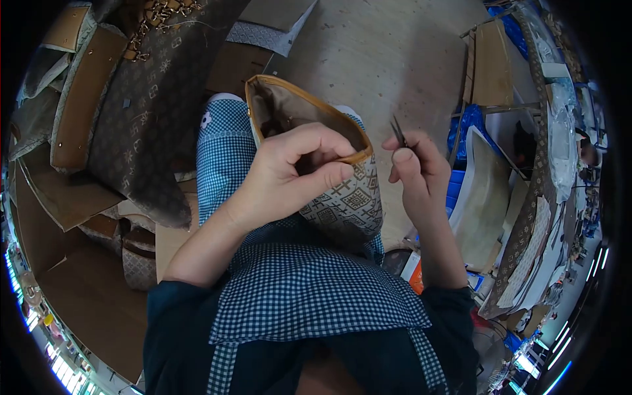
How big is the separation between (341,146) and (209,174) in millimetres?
324

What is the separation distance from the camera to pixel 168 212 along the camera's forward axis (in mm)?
359

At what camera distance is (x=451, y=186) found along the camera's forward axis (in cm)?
86.0

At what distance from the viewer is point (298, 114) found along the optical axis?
1.124 ft

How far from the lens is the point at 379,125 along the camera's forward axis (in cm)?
103.6

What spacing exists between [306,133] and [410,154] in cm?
10.0

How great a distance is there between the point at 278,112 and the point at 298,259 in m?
0.268

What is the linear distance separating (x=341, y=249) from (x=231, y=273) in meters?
0.201

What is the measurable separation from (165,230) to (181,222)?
3.70 inches

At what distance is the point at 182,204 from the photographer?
40.1 cm

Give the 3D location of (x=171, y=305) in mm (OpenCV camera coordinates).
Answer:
(-174, 138, 184)

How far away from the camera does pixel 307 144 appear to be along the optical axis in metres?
0.162

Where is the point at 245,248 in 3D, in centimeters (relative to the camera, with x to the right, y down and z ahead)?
(-10.5, 8.6, 31.7)

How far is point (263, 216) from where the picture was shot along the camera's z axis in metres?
0.190

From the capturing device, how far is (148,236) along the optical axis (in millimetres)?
720

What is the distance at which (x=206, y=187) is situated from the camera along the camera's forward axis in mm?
401

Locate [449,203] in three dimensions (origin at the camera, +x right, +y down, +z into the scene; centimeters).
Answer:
(74.1, 3.4, 87.8)
